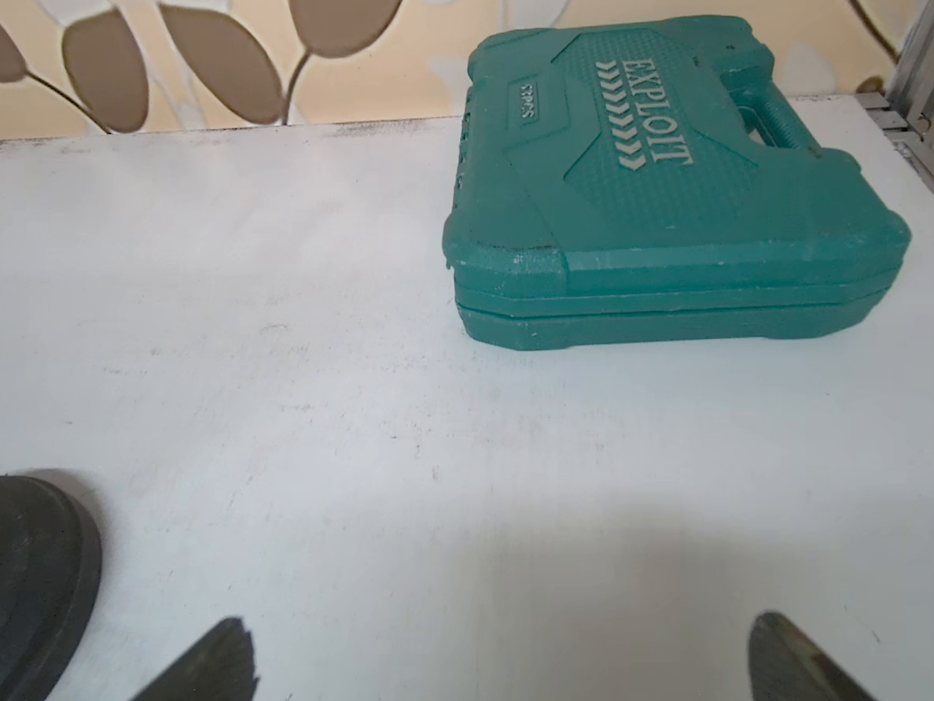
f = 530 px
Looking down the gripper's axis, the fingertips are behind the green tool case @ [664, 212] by 166 mm.
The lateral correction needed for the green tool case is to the right.
